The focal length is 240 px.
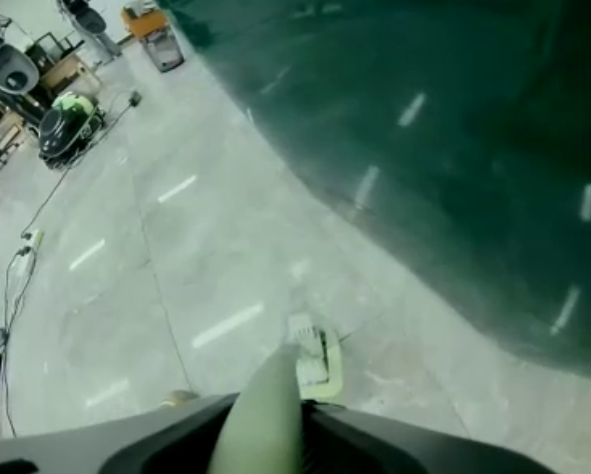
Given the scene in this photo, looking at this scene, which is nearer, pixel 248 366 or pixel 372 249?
pixel 248 366

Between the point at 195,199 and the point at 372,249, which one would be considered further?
the point at 195,199

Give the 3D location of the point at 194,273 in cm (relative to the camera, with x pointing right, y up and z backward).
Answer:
(-22.7, -7.7, -51.0)

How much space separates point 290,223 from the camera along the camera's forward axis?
536mm

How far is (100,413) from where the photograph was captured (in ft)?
1.180

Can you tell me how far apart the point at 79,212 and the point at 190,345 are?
778 millimetres

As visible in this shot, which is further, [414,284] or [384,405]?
[414,284]

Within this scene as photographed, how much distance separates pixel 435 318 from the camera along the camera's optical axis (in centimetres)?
38.9

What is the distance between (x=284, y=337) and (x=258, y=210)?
29.9 cm

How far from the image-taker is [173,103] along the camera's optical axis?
3.309 feet

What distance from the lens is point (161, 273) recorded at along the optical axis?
0.524 meters

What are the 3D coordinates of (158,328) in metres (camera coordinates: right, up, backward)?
(-0.297, -0.192, -0.452)

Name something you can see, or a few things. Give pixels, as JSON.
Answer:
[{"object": "bathtub", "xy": [477, 110]}, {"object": "cleaning brush", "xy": [253, 465]}]

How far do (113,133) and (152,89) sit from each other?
39.1 cm

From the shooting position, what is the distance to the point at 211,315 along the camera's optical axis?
45.2 cm

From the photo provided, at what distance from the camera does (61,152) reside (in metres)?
0.932

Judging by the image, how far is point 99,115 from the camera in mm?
1063

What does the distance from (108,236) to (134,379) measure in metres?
0.459
